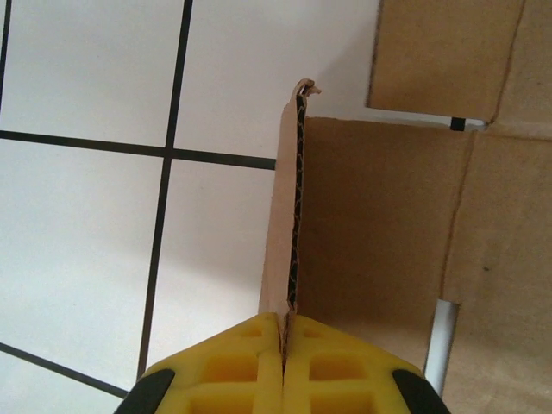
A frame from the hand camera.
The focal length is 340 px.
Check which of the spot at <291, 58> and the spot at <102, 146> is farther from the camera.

The spot at <102, 146>.

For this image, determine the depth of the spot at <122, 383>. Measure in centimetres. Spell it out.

Fourteen centimetres.

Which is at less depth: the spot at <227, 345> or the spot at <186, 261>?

The spot at <227, 345>.

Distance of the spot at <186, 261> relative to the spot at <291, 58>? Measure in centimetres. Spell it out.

Eight centimetres.

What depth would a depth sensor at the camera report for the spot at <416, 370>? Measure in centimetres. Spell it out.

Six centimetres.

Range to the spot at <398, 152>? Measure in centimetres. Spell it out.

Eleven centimetres.

